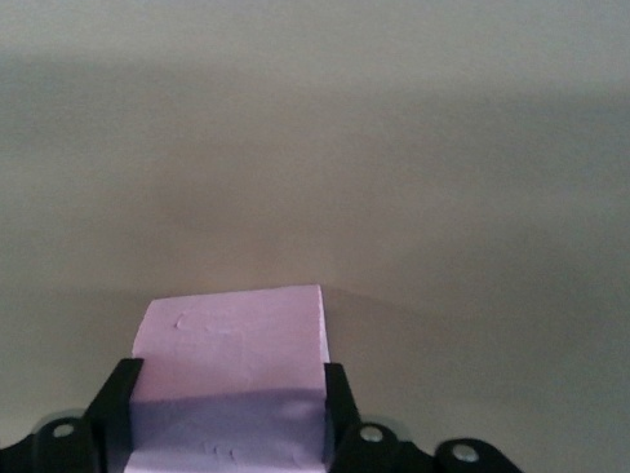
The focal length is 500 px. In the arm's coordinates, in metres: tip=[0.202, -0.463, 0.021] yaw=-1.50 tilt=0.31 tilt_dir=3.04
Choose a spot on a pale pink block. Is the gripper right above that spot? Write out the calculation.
Pale pink block: pixel (227, 399)
Spot straight below the gripper: (230, 401)
Offset right in the image ≈ 0.003 m
Offset up in the image ≈ 0.022 m
Image right, in the arm's axes = (cos(yaw), sin(yaw)) = (cos(-1.50), sin(-1.50)) = (0.071, -0.997)
Image up, in the arm's axes = (-sin(yaw), cos(yaw)) = (0.997, 0.071)
Move = offset right * image right + offset up * image up = 0.003 * (0.071, -0.997) + 0.022 * (0.997, 0.071) = (0.022, -0.001) m
Goal = tip + move = (0.202, -0.463) + (0.022, -0.001) = (0.224, -0.464) m
Length of the move = sqrt(0.022^2 + (-0.001)^2) = 0.022 m
Lined up (within 0.02 m)? 0.022 >= 0.02, so no
